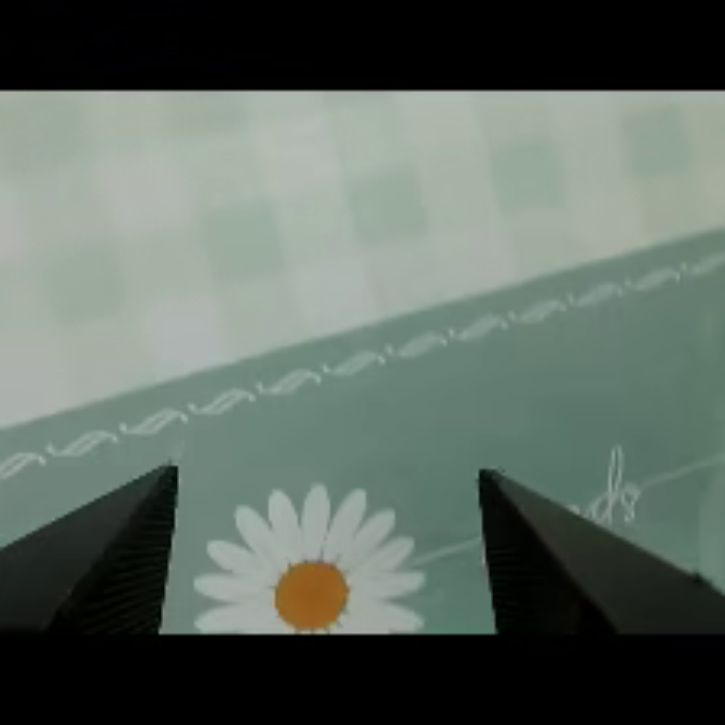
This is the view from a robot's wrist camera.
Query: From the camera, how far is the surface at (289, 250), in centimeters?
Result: 38.9cm
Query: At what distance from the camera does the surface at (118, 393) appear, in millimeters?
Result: 374mm
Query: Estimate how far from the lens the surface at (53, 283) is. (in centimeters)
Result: 36.8cm
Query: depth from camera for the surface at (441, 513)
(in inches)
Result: 16.0in
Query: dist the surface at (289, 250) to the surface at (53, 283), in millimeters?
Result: 114mm
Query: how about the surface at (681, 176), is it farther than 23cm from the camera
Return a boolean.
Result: True
